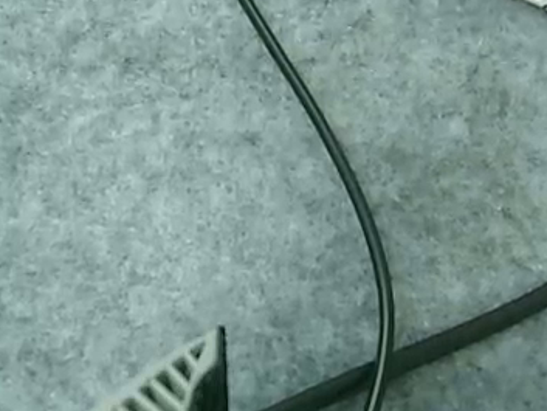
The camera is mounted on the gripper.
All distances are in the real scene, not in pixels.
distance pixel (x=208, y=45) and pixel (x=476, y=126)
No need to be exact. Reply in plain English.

The distance of pixel (x=208, y=45) from pixel (x=476, y=126) is about 8 cm.

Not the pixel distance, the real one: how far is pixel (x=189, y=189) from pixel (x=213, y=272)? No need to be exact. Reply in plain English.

The distance of pixel (x=189, y=189) from pixel (x=213, y=272) is about 2 cm.

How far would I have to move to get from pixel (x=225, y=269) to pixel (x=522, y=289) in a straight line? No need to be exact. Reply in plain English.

The 3D distance between pixel (x=225, y=269) and pixel (x=522, y=289) comes to 8 cm.

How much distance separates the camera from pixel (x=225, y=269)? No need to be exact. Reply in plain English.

The range from the camera to pixel (x=225, y=269) is 17 cm.

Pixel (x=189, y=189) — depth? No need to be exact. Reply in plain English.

The depth of pixel (x=189, y=189) is 18 cm.

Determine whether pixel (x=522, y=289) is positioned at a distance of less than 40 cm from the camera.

yes

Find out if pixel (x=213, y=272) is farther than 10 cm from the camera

yes

